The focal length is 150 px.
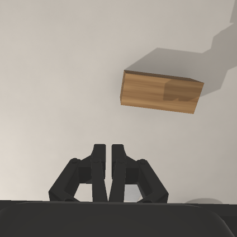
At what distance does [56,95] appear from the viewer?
0.206 meters

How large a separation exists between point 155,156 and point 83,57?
0.179 metres

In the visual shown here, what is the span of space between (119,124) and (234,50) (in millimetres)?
167

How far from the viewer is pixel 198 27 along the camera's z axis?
179 millimetres

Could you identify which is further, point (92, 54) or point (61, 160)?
point (61, 160)

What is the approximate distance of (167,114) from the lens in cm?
22.1

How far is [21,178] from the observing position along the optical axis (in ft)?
0.860

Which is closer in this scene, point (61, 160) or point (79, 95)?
point (79, 95)

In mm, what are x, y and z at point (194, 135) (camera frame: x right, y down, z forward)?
(111, 25, 235)

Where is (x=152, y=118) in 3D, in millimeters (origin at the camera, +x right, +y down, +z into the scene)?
(47, 0, 223)

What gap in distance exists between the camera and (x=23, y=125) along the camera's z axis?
8.77 inches

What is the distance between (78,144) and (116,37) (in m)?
0.158

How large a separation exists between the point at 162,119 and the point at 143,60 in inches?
3.40

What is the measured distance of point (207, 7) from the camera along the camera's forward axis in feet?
0.565

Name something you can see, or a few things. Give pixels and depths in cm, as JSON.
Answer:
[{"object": "block", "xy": [159, 91], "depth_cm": 17.2}]

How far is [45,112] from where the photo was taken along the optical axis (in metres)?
0.215

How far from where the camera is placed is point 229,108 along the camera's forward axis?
0.220 m
